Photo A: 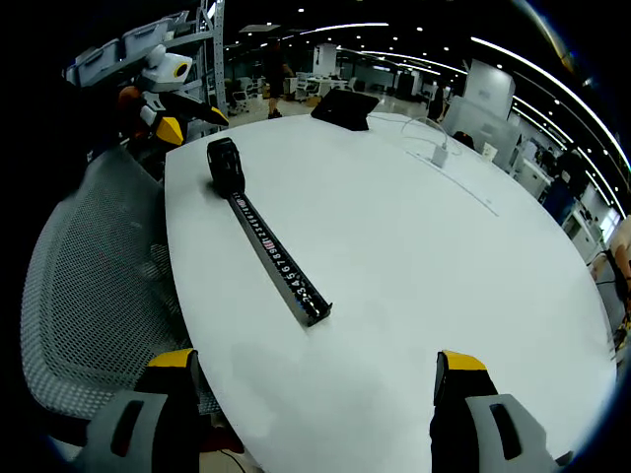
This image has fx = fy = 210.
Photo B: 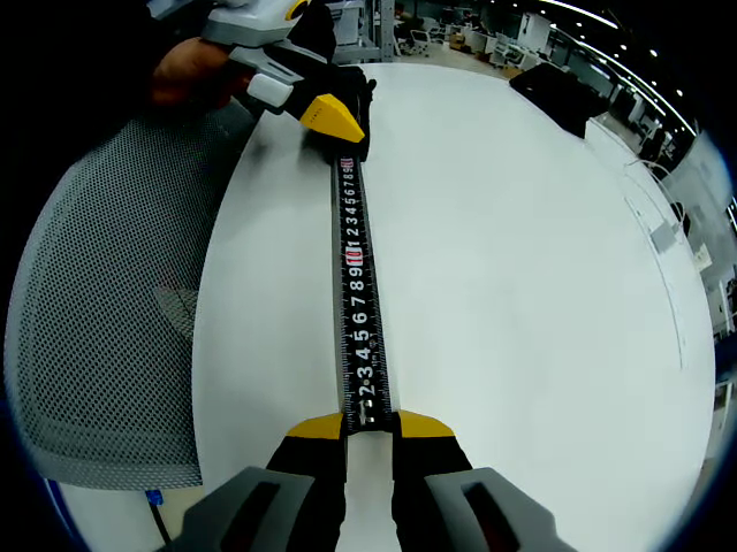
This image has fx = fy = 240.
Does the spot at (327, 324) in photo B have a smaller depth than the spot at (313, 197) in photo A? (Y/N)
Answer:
Y.
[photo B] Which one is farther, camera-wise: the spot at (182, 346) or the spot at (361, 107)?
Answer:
spot at (361, 107)
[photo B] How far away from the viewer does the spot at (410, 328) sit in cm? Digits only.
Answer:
14.0
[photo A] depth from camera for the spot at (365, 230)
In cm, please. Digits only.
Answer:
26.4
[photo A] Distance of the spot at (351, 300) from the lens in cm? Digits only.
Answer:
20.3
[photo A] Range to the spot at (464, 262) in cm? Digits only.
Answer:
23.9
